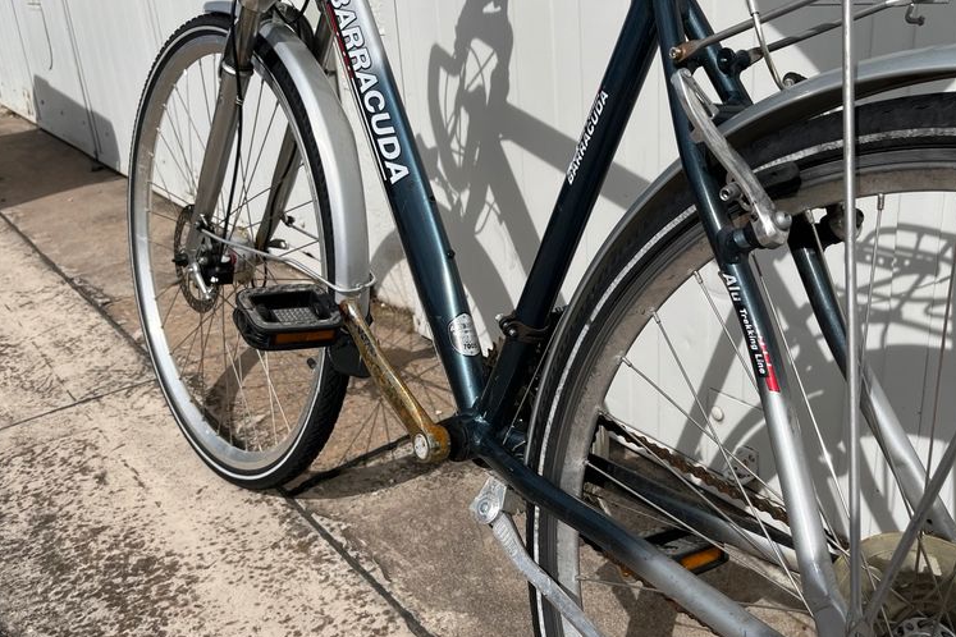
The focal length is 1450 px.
i need the depth for the bicycle fork at pixel (231, 125)
Answer in feet.
6.4 ft.

In this image, is the silver bicycle fender at pixel (329, 157) narrower than 0.08 ft? (Y/N)
N.

